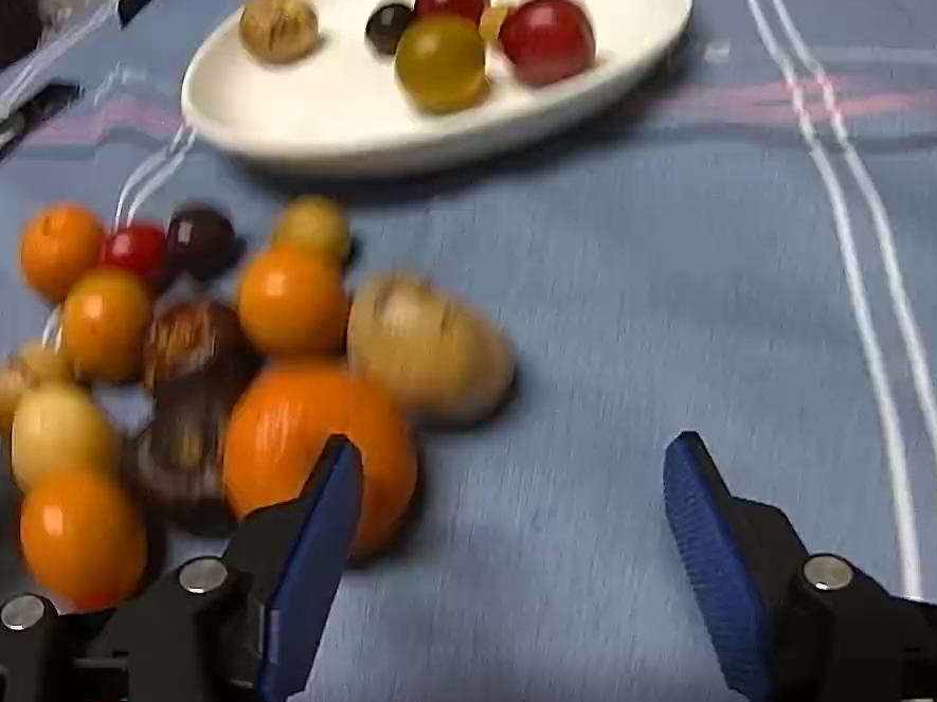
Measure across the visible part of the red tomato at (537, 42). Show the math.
Real size ~ 3.7 cm
Edge pixels: (506, 55), (589, 22)
Size in pixels = sqrt((589 - 506)**2 + (55 - 22)**2) = 89 px
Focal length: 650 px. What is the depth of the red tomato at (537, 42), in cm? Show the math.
Depth = focal length * real size / size in pixels = 650 * 3.7 / 89 = 27.0 cm
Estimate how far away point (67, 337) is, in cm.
18.8
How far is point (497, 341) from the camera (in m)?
0.161
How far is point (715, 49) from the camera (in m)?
0.280
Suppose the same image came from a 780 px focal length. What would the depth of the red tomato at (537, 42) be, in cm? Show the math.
Depth = focal length * real size / size in pixels = 780 * 3.7 / 89 = 32.4 cm
